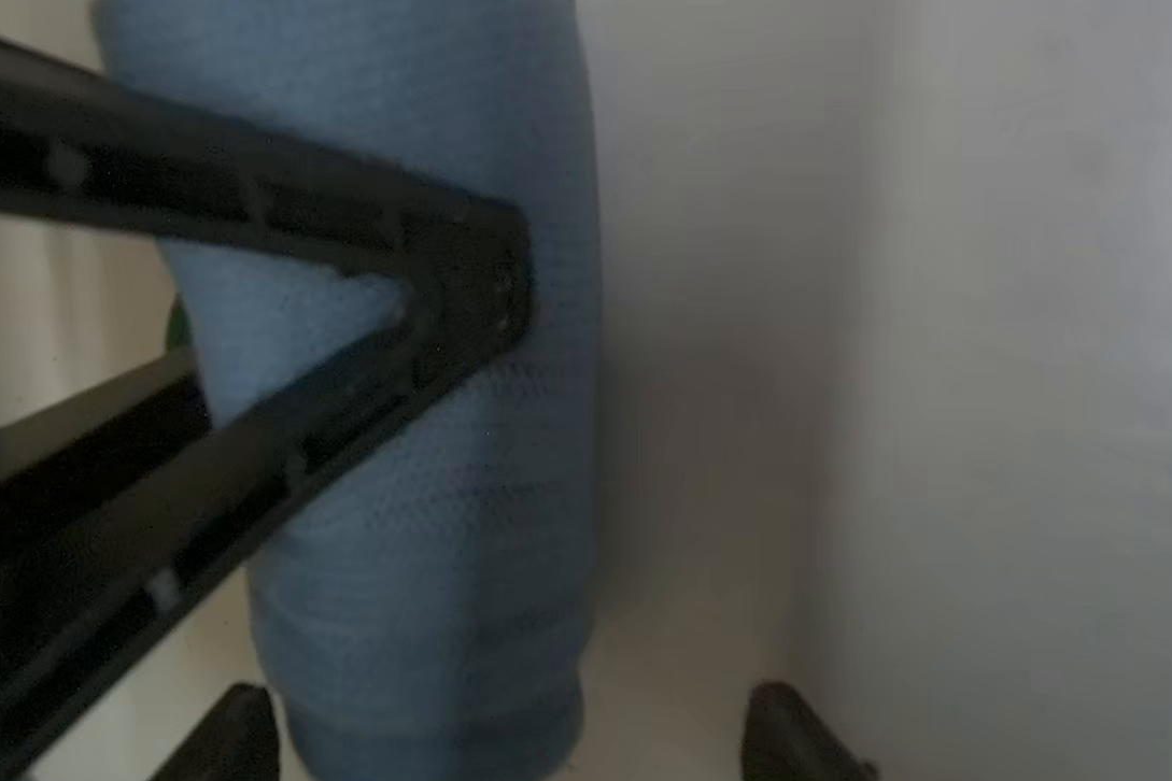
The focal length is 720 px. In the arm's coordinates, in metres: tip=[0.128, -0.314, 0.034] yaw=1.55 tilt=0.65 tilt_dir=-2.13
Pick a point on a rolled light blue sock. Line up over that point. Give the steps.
Rolled light blue sock: pixel (443, 96)
Spot straight below the gripper: (507, 732)
Error right in the picture ≈ -0.007 m
Error up in the picture ≈ 0.076 m
Picture right, in the arm's axes = (cos(yaw), sin(yaw)) = (cos(1.55), sin(1.55)) = (0.021, 1.000)
Picture up, in the arm's axes = (-sin(yaw), cos(yaw)) = (-1.000, 0.021)
Move = error right × picture right + error up × picture up = -0.007 × (0.021, 1.000) + 0.076 × (-1.000, 0.021) = (-0.076, -0.005) m
Goal = tip + move = (0.128, -0.314) + (-0.076, -0.005) = (0.052, -0.319) m
Distance to move = √((-0.076)² + (-0.005)²) = 0.076 m
Lined up before the move (within 0.02 m)? 0.076 ≥ 0.02, so no
